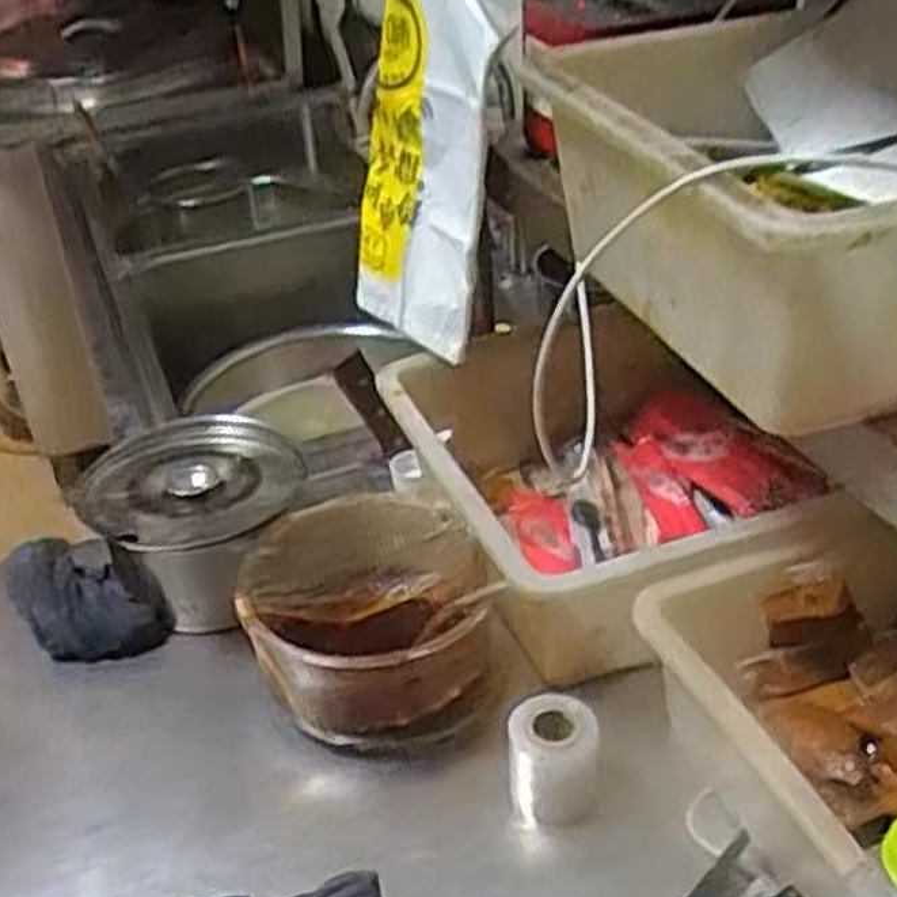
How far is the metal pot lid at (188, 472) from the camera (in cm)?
83.9
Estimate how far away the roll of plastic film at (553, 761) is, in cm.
68.1
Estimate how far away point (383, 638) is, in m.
0.715
